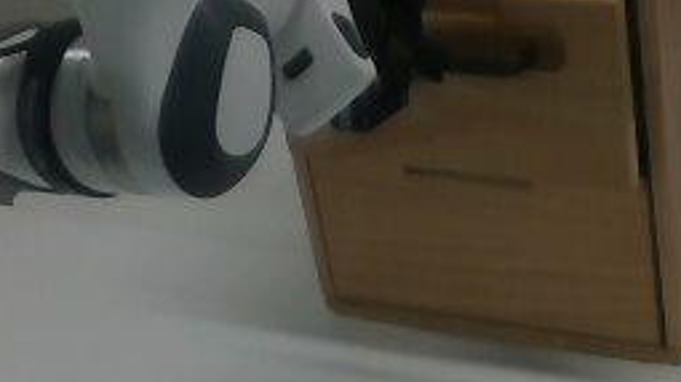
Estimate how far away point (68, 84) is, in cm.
89.6
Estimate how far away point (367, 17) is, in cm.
102.8
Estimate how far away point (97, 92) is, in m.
0.882
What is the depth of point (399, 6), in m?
1.126
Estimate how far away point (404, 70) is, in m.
1.121
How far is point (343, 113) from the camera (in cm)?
109.0
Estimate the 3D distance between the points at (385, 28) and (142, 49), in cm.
26.2
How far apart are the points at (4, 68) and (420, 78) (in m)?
0.327
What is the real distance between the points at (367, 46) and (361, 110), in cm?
6.5
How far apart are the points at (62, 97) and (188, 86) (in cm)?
7.8
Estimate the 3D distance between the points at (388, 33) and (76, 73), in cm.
26.5
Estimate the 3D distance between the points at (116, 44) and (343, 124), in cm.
24.9
